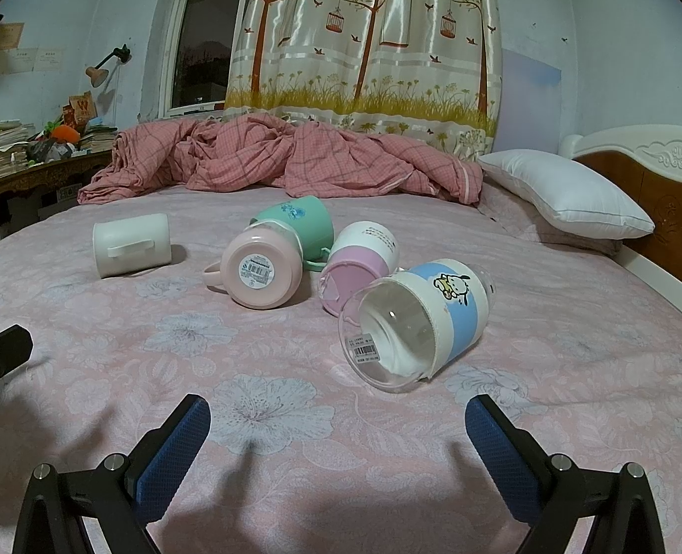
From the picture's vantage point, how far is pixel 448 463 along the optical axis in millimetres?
136

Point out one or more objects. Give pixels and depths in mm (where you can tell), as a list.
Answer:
- white mug (131, 251): 323 mm
- blue band (462, 320)
- pink mug (260, 271): 287 mm
- pink-and-white cup (362, 263): 268 mm
- green cup (295, 223)

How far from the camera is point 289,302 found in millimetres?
316

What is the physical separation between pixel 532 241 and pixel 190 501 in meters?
0.871

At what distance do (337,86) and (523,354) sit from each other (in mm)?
1292

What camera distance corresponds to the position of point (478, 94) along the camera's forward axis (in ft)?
3.301

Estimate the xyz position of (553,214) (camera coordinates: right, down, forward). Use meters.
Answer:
(0.512, -0.166, 0.603)

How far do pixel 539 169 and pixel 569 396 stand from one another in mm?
770

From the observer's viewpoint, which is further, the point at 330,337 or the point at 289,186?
the point at 289,186

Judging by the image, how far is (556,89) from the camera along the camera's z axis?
99.5cm

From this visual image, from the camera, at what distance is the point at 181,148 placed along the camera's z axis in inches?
38.50

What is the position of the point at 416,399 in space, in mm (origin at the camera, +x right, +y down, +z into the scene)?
(51, 81, 190)

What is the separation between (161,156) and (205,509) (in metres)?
1.173

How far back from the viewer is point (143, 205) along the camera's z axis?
746 millimetres

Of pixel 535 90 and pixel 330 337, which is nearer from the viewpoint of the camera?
pixel 330 337

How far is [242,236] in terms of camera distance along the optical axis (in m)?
0.283

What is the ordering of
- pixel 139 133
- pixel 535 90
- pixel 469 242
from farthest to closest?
pixel 535 90 → pixel 139 133 → pixel 469 242

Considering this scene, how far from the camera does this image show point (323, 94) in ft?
3.795
